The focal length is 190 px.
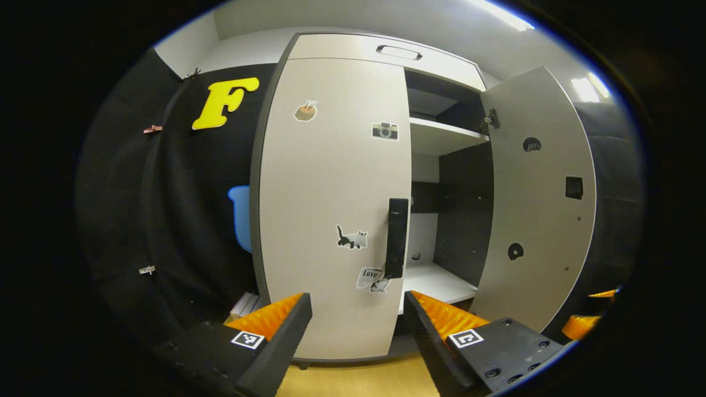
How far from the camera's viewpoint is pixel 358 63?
1.024ft

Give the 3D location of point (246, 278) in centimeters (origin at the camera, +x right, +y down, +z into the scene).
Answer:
(-45.5, 37.9, 65.5)

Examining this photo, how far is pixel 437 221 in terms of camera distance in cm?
65.7

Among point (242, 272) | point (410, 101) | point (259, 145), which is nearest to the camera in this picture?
point (259, 145)

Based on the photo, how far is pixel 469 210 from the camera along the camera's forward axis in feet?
1.58

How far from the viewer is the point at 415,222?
0.66 m

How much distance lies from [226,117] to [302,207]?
2.287ft

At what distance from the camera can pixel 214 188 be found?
62.0 cm

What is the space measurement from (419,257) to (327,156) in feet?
1.83

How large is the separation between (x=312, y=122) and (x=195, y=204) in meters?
0.68

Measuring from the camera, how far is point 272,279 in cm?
29.0

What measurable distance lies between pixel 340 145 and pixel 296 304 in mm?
269

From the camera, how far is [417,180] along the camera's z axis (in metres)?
0.66

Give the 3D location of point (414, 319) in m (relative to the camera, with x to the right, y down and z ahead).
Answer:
(0.043, 0.095, 0.103)

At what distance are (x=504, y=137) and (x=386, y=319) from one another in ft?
1.75

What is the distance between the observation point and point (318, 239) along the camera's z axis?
11.85 inches

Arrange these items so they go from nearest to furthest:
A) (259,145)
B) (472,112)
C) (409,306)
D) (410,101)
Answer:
(409,306) < (259,145) < (472,112) < (410,101)

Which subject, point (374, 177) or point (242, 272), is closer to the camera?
point (374, 177)

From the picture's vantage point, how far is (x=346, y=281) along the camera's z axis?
1.006 feet

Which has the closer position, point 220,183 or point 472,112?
point 472,112

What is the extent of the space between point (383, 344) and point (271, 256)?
357 mm

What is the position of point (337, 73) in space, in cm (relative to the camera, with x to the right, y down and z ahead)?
(-3.2, -28.6, 30.6)

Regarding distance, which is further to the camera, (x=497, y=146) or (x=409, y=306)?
(x=497, y=146)
